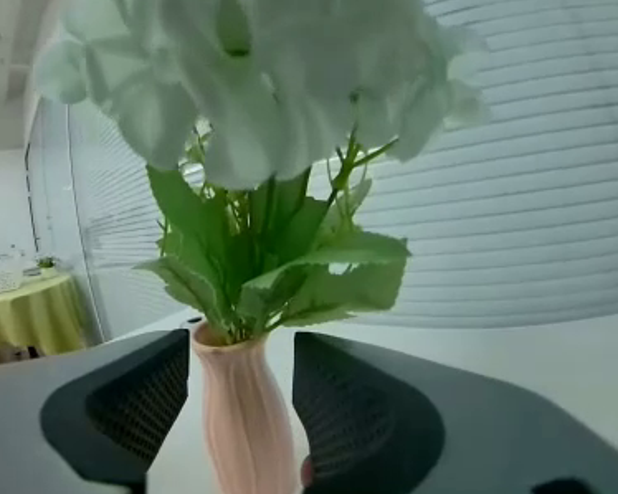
Where along the depth axis is the surface at (x=423, y=169), counting from the camera? -> approximately 12.7 in
the camera and the surface at (x=456, y=230) less than 9 in apart? -> no
From the camera's point of view, is the surface at (x=65, y=204) more than 95 in away? -> no
From the camera's point of view, which is nearer: the surface at (x=60, y=144) or the surface at (x=395, y=174)? -> the surface at (x=395, y=174)
Please tell me the depth of the surface at (x=61, y=164) as seen from the camera. -> approximately 37.4 in
